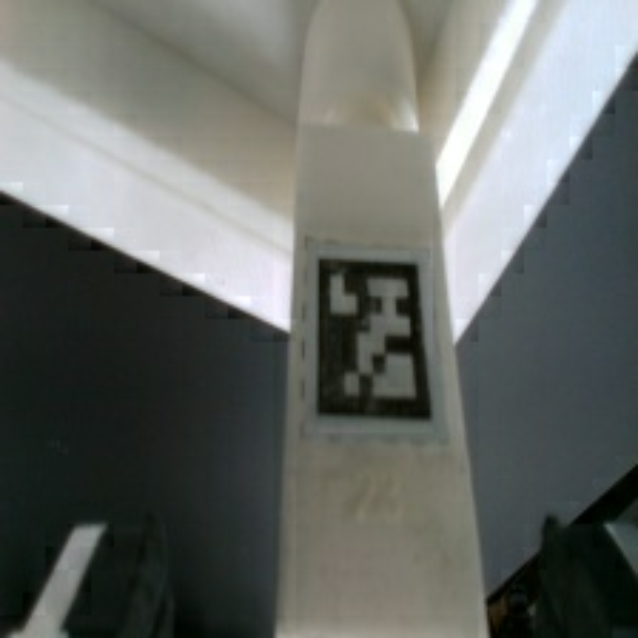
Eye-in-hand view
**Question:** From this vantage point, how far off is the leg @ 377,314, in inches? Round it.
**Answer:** approx. 3 inches

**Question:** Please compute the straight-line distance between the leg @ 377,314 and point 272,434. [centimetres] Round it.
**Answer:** approx. 16 centimetres

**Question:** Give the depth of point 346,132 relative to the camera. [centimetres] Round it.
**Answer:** approx. 10 centimetres

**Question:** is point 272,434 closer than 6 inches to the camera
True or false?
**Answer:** false

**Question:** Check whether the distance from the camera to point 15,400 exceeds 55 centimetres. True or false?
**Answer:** false

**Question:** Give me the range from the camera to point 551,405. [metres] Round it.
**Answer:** approx. 0.21 metres

